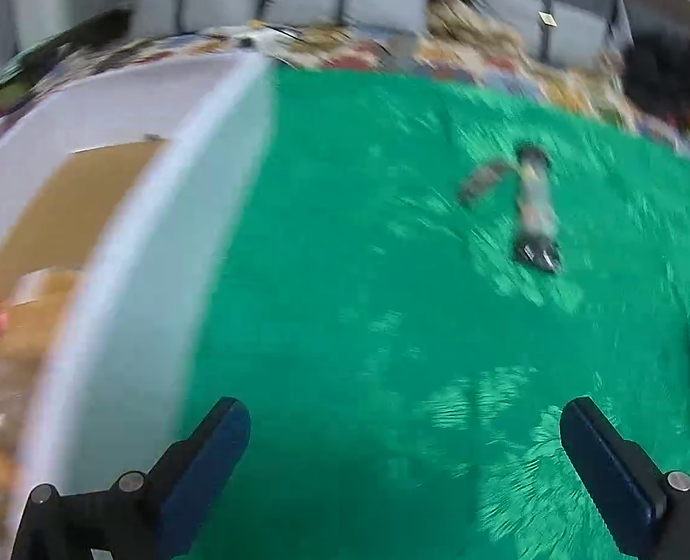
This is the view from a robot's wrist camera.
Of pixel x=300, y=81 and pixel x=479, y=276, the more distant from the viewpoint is pixel x=300, y=81.
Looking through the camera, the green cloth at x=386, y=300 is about 10 inches away.
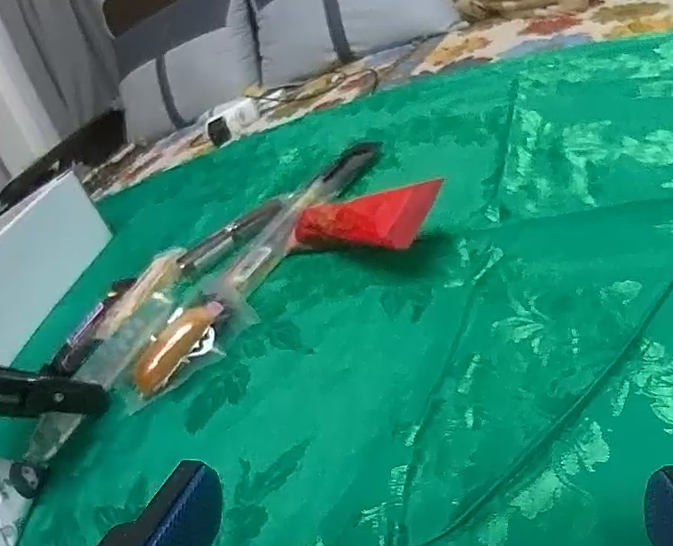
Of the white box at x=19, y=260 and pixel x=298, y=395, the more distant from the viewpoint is the white box at x=19, y=260.
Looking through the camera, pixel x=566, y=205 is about 10 inches away.
